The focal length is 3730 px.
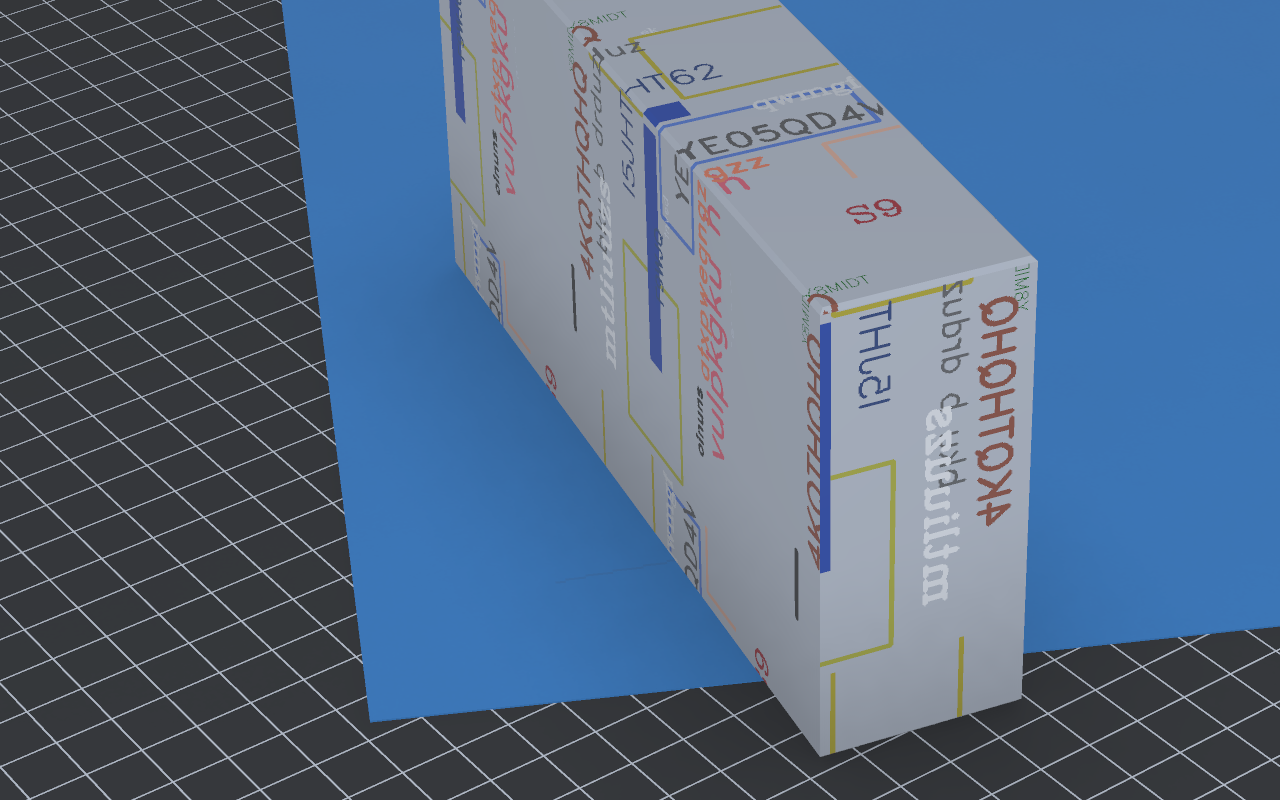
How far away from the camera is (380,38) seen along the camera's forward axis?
80.7 cm

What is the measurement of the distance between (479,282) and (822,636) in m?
0.156

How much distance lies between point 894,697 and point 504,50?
14.5 centimetres

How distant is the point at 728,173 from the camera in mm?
585

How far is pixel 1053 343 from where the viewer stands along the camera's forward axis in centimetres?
69.9

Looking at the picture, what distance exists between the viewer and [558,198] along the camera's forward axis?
656 mm

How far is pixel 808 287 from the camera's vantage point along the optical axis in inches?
21.90

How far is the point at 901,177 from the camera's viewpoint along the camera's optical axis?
58.3 centimetres

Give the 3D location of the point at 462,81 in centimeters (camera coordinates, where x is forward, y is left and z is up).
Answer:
(69.4, 3.3, 5.9)

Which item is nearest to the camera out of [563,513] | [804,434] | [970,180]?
[804,434]

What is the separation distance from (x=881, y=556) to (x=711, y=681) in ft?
0.161

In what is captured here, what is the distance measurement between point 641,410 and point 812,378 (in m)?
0.085

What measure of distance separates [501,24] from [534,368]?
2.70 inches

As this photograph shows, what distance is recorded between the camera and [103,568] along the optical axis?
0.647 meters

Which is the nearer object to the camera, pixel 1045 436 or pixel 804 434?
pixel 804 434

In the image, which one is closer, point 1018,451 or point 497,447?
point 1018,451

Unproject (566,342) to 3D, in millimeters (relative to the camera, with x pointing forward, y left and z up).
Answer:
(672, 13, 10)

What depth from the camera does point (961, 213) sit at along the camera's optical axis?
0.573 metres

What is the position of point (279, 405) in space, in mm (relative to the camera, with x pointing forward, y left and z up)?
(689, 66, -1)

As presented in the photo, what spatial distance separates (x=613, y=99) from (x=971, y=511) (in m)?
0.093

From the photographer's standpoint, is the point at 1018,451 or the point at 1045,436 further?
the point at 1045,436

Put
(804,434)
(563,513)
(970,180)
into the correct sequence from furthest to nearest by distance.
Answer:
1. (970,180)
2. (563,513)
3. (804,434)

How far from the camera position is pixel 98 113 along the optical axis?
783 mm
